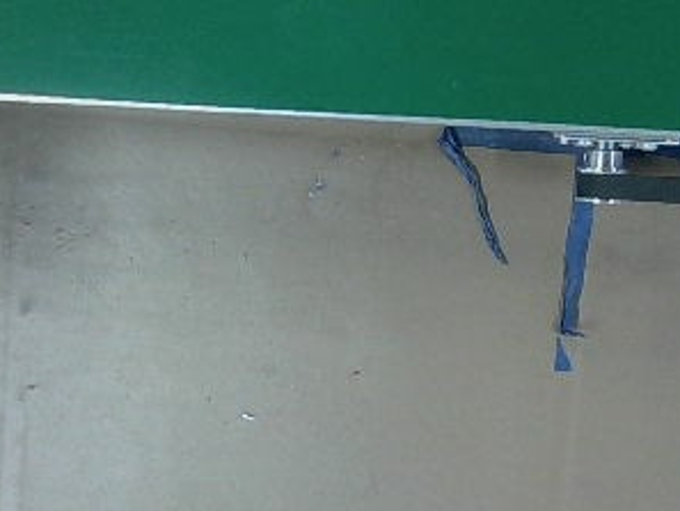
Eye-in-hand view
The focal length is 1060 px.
<question>How far is pixel (356, 317) from me, looking through this camera? Answer in centimeters.</question>
<answer>about 47.9cm</answer>
<question>Of pixel (601, 191) and pixel (303, 392), which one is farther from the camera?</question>
<answer>pixel (303, 392)</answer>
<question>How far away does pixel (147, 434) sit from the point where this was shot? Answer in centimeters.</question>
<answer>about 49.3cm</answer>
<question>I want to know how far pixel (131, 379) is from the camera. Answer in centimeters.</question>
<answer>about 49.1cm</answer>
